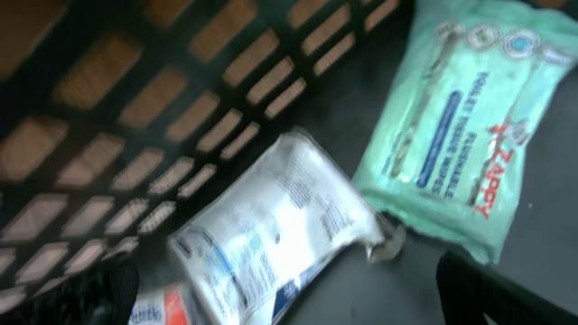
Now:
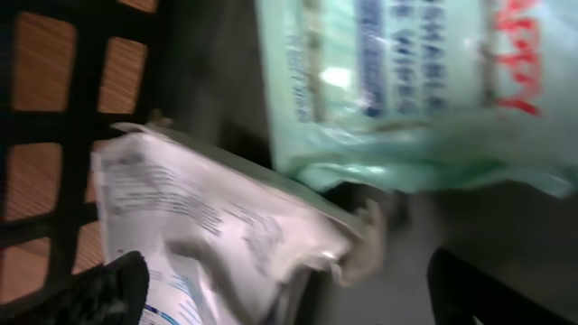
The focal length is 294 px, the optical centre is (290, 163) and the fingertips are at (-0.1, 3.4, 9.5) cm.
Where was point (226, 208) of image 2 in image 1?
[320, 196]
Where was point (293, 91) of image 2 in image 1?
[386, 158]
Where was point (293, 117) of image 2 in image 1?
[379, 170]
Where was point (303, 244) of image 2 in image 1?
[362, 229]
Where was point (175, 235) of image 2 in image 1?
[269, 199]
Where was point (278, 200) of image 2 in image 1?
[358, 202]
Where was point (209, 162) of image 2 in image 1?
[330, 170]
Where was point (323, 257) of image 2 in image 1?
[369, 241]
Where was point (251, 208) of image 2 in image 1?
[337, 201]
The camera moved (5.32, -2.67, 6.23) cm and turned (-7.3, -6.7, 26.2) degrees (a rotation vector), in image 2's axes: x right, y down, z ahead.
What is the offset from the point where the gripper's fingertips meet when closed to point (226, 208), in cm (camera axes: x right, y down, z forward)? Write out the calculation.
In image 1: (320, 196)
Lens distortion: small
Without the rotation = (320, 196) rotated by (7.3, 6.7, -26.2) degrees = (357, 135)
Parallax in x = 357 - 226 = 131 px
Pixels from centre = 357 - 290 = 67 px
Depth = (focal length · move right - pixels from centre · move ahead) / parallax = (294 · 5.32 - 67 · 6.23) / 131 = (1564.08 - 417.41) / 131 = 1146.67 / 131 = 8.8 cm
Right of the camera = (x - centre x) · depth / focal length = (226 - 290) · 8.8 / 294 = -1.9 cm
Down from the camera = (y - centre y) · depth / focal length = (208 - 163) · 8.8 / 294 = 1.3 cm
From the fingertips = (right, down, depth) - fingertips = (-1.9, 1.3, 8.8) - (-0.1, 3.4, 9.5) = (-1.8, -2.1, -0.7) cm
Between the fingers? no
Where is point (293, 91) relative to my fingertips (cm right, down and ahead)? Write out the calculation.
In image 1: (386, 158)
Lens distortion: small
Without the rotation = (386, 158) rotated by (7.3, 6.7, -26.2) degrees = (405, 67)
Parallax in x = 405 - 293 = 112 px
Pixels from centre = 405 - 290 = 115 px
Depth = (focal length · move right - pixels from centre · move ahead) / parallax = (294 · 5.32 - 115 · 6.23) / 112 = (1564.08 - 716.45) / 112 = 847.63 / 112 = 7.6 cm
Right of the camera = (x - centre x) · depth / focal length = (293 - 290) · 7.6 / 294 = 0.1 cm
Down from the camera = (y - centre y) · depth / focal length = (91 - 163) · 7.6 / 294 = -1.9 cm
From the fingertips = (right, down, depth) - fingertips = (0.1, -1.9, 7.6) - (-0.1, 3.4, 9.5) = (0.2, -5.3, -1.9) cm
Between the fingers? no
